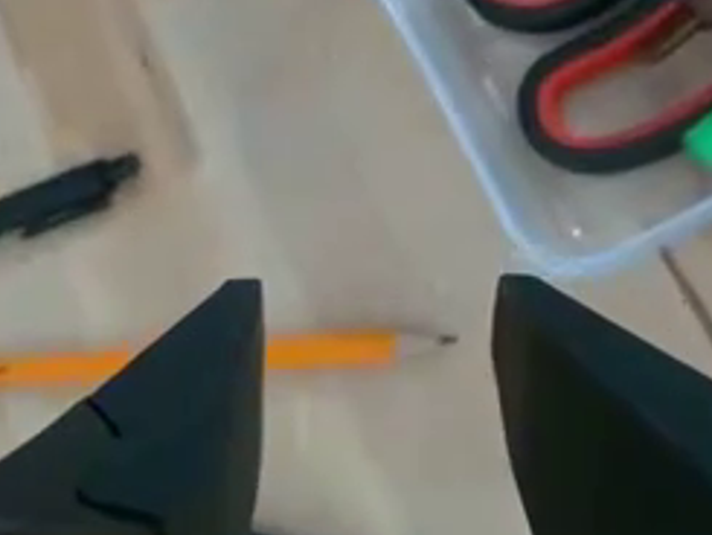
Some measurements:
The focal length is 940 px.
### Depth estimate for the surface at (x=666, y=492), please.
about 7.2 centimetres

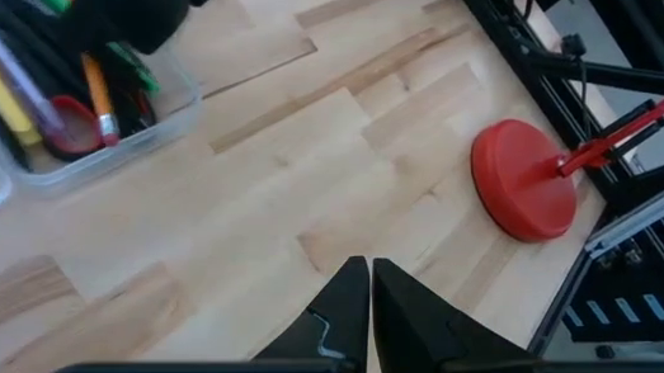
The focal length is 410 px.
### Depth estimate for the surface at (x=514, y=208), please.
about 45.0 centimetres

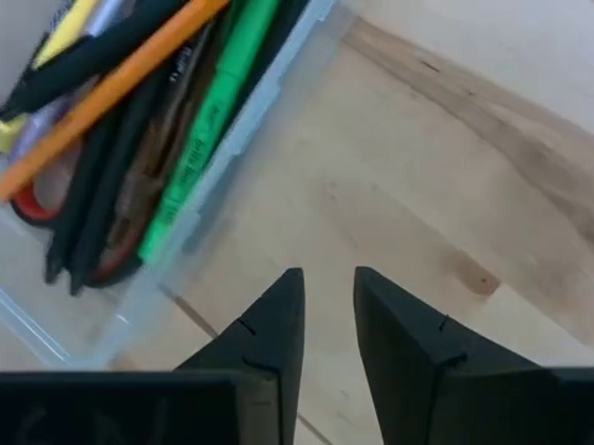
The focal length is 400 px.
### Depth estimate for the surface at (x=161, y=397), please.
about 3.3 centimetres

